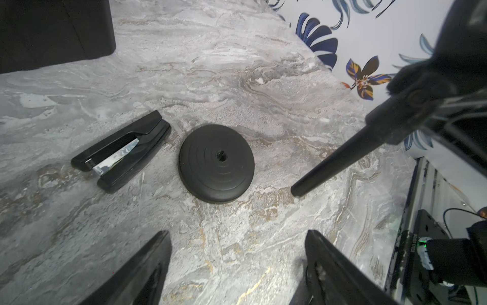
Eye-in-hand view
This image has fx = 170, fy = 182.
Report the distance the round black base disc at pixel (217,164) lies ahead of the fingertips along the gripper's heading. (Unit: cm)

That'd be 13.9 centimetres.

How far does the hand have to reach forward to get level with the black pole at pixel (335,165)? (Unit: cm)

5.7 centimetres along the approach axis.

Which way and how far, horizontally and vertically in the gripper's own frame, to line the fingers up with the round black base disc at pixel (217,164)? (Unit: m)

The in-plane displacement from the gripper axis to the round black base disc at pixel (217,164) amounts to 0.032 metres to the left and 0.043 metres down.

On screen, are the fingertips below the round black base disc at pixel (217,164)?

Yes.

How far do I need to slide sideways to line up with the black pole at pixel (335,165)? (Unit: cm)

Roughly 8.0 centimetres to the right.

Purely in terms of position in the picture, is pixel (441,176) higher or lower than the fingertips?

In the picture, pixel (441,176) appears higher than the fingertips.

